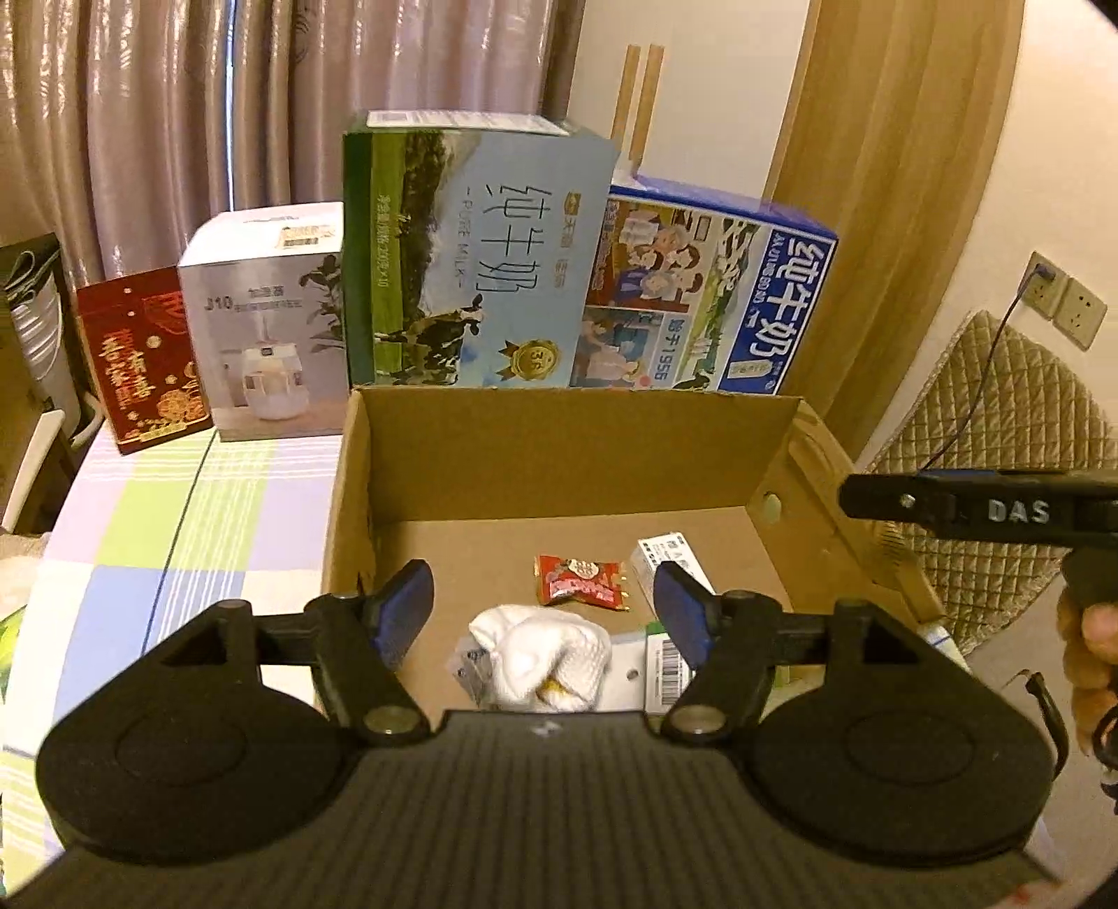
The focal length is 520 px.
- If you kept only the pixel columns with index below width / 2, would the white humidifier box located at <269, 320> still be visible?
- yes
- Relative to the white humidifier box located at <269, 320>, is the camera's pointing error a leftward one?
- no
